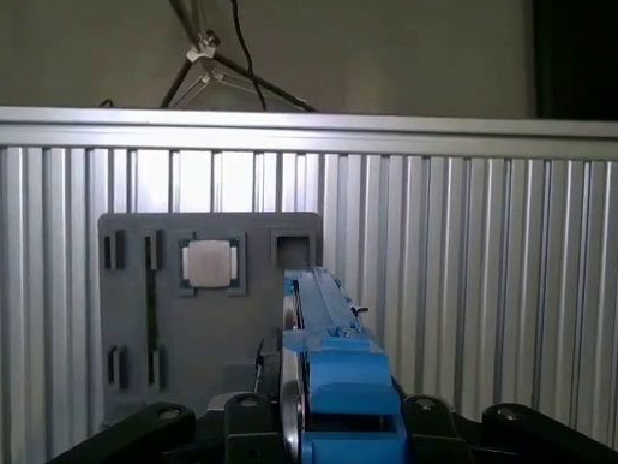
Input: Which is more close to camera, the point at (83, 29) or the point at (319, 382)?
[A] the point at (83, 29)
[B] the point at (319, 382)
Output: [B] the point at (319, 382)
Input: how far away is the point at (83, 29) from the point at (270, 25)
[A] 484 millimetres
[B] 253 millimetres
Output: [A] 484 millimetres
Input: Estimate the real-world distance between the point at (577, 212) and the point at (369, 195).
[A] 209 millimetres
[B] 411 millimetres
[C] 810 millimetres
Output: [A] 209 millimetres
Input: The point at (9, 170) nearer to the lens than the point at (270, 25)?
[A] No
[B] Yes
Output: [B] Yes
